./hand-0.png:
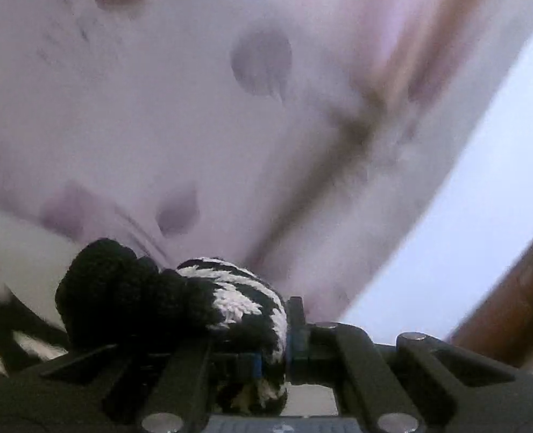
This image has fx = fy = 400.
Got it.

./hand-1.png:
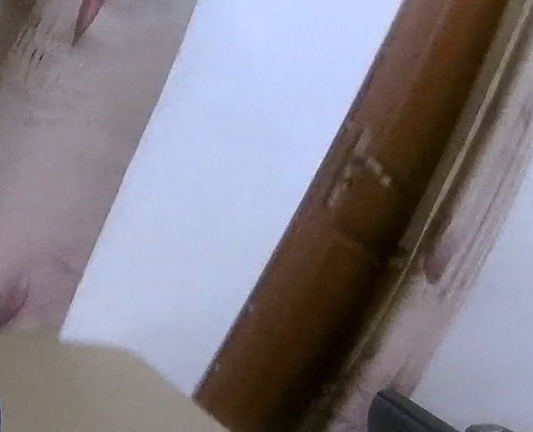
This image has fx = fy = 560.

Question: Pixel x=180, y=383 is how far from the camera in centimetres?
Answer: 94.2

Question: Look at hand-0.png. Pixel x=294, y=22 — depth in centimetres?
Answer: 41.7

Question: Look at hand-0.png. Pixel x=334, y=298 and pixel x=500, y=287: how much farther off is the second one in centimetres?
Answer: 21.7

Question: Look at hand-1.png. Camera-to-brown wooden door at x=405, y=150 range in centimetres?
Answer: 122.6

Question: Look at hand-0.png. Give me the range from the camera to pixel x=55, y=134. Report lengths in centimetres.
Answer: 40.4

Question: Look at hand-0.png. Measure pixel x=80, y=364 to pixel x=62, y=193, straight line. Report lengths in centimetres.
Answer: 43.3

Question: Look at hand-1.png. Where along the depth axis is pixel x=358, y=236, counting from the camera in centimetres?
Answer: 121.8

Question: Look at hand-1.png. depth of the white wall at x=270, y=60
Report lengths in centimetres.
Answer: 77.4

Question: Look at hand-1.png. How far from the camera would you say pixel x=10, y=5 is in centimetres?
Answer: 42.8

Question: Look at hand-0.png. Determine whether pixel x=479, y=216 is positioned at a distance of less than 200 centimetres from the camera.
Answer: yep

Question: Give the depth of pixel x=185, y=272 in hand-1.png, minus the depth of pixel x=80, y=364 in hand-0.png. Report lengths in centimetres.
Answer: 74.7

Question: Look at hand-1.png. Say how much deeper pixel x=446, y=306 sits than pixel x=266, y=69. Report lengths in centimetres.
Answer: 69.9

